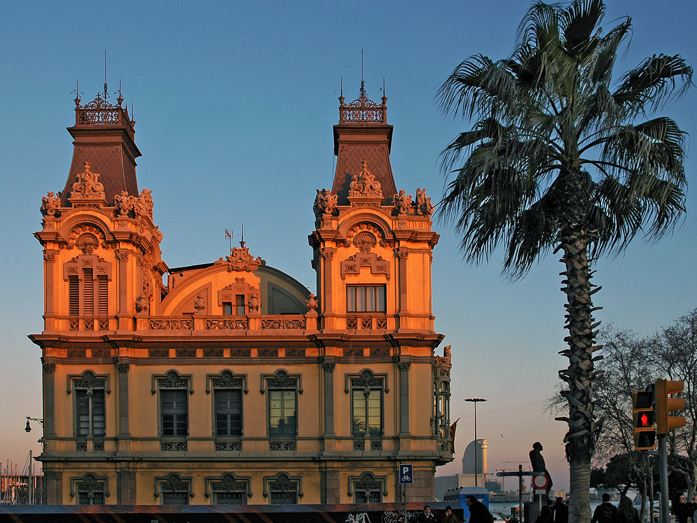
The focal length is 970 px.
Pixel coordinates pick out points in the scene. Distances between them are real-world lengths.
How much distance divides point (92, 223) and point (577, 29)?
30004 millimetres

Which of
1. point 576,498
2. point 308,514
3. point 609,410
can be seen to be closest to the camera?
point 576,498

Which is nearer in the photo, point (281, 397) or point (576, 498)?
point (576, 498)

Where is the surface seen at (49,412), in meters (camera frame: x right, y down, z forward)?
(-13.54, 6.83, 43.72)

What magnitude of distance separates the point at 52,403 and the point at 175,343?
6.08 meters

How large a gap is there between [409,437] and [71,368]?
15720 mm

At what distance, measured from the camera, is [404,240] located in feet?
147

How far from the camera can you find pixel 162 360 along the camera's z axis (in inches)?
1747

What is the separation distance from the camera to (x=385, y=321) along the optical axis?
44.5 metres

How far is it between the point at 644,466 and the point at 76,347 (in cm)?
3242

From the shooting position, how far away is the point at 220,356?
44.4m

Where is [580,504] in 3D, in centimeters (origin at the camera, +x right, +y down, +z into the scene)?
(456, 478, 1906)

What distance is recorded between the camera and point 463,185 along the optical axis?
20438 mm

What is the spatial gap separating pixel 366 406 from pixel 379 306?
468cm

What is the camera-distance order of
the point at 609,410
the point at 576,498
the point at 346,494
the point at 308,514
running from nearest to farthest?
the point at 576,498 < the point at 308,514 < the point at 346,494 < the point at 609,410

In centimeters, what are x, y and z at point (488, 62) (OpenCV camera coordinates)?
(296, -421, 2047)

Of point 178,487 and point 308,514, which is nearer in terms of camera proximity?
point 308,514

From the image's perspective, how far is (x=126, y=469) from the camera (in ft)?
142

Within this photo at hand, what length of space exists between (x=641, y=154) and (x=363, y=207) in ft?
86.0

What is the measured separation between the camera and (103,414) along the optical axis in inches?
1736

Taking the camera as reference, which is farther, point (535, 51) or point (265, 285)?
point (265, 285)

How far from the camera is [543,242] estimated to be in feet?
69.9

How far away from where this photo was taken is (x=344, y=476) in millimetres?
43312
